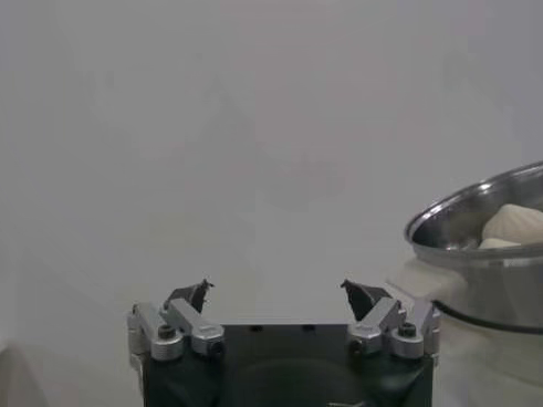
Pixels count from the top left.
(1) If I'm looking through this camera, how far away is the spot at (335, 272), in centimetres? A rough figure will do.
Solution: The camera is 70 cm from the spot at (335, 272).
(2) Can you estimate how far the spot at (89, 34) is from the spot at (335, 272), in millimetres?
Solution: roughly 614 mm
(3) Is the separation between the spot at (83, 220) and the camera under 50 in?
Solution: yes
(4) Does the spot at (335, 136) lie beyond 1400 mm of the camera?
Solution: no
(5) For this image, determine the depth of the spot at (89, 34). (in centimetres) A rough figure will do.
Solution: I'd estimate 61 cm.
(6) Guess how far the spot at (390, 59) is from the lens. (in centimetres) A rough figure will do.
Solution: The spot at (390, 59) sits about 68 cm away.
